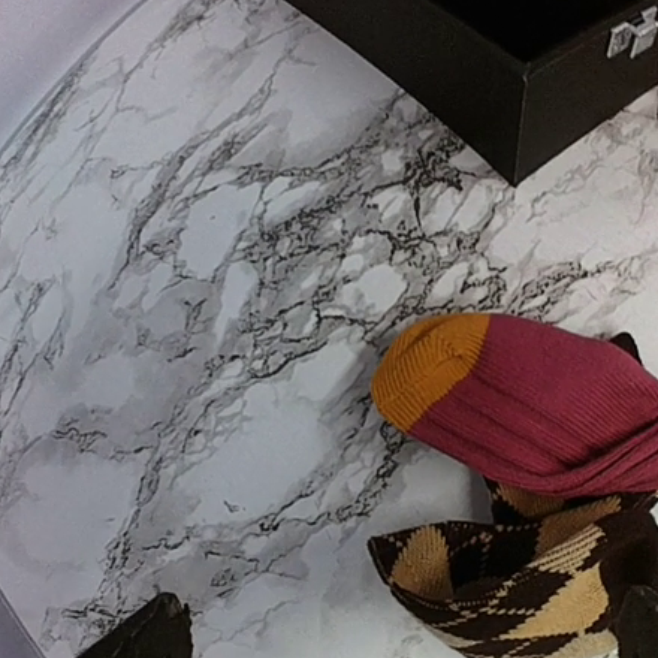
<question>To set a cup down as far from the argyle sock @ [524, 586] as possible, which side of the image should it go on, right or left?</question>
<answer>left</answer>
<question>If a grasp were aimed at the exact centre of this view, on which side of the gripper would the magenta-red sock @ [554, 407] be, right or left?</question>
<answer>right</answer>
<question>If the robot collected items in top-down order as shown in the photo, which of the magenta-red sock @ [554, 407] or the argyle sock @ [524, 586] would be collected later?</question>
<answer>the argyle sock</answer>
